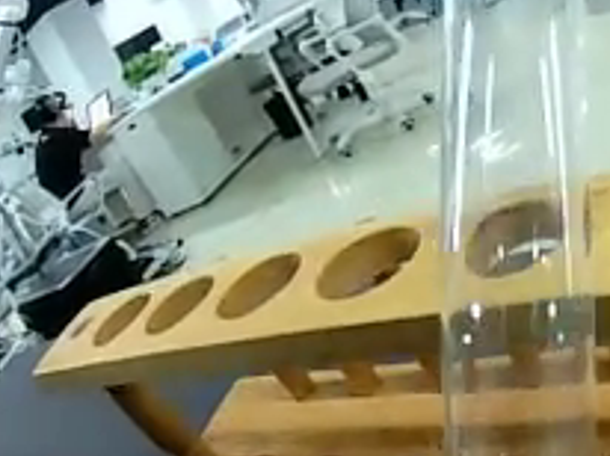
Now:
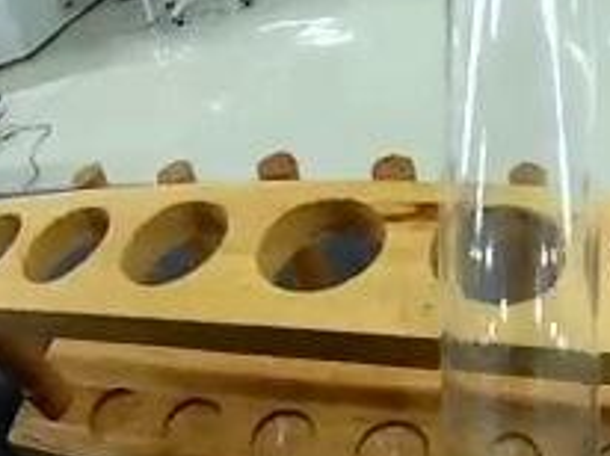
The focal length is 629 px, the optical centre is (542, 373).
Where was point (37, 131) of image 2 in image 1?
hidden
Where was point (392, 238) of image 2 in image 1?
[420, 256]
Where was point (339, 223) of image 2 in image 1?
[388, 258]
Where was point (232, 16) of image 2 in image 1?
[397, 140]
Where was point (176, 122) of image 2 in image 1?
hidden
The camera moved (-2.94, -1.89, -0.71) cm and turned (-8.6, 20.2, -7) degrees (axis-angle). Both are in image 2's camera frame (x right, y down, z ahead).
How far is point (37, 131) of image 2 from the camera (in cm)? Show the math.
Match in image 1: hidden, so can't triangulate
Estimated depth: about 165.5 cm
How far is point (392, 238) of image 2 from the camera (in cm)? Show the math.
Match in image 1: (420, 256)
Lens distortion: small
With the camera's turn undone = (420, 256) rotated by (8.6, -20.2, 7) degrees = (175, 96)
Disparity in x = 175 - 392 = -217 px
Pixels from centre = 175 - 542 = -367 px
Depth = (focal length * move right - pixels from centre * move ahead) / disparity = (629 * (-2.94) - (-367) * (-0.71)) / (-217) = (-1849.26 - 260.57) / (-217) = -2109.83 / (-217) = 9.7 cm
